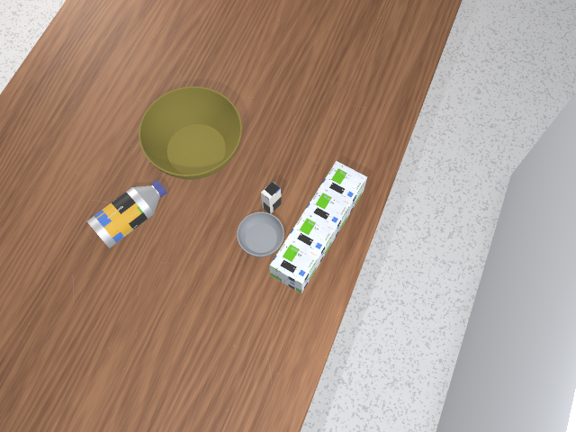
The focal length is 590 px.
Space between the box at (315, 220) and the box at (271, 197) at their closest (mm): 54
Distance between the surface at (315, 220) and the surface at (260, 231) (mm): 111
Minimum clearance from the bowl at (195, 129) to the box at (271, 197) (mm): 82
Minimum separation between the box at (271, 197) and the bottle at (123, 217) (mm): 171
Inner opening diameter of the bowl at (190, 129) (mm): 177
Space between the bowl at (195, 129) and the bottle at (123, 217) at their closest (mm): 19
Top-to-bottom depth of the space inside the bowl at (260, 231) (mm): 21
